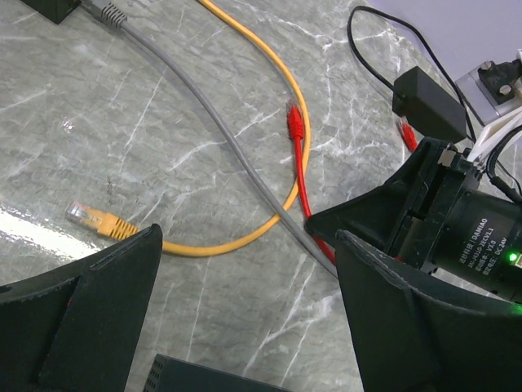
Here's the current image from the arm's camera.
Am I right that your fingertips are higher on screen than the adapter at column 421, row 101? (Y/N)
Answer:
N.
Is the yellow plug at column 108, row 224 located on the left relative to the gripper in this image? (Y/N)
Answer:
Y.
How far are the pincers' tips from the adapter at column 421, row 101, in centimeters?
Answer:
Around 34.6 cm.
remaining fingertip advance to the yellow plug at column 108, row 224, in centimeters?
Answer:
Around 2.9 cm.
